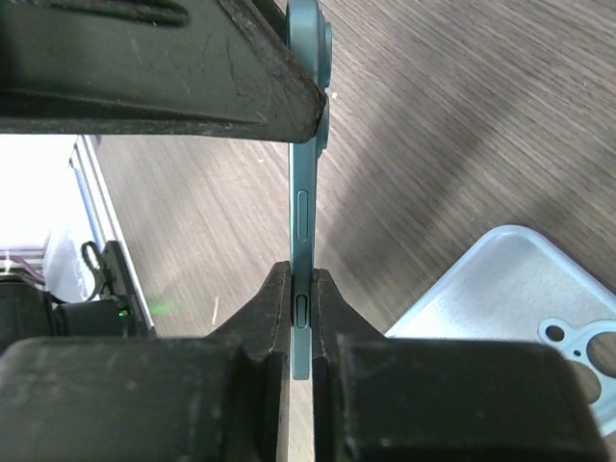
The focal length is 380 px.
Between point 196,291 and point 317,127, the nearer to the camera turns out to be point 317,127.
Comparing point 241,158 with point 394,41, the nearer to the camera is point 394,41.
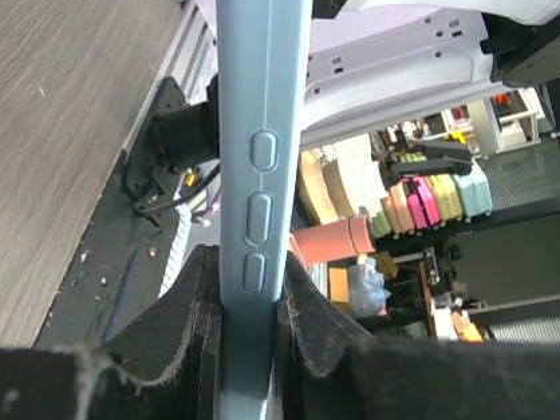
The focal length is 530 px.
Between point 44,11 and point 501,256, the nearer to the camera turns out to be point 44,11.
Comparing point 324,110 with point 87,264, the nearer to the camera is point 87,264.
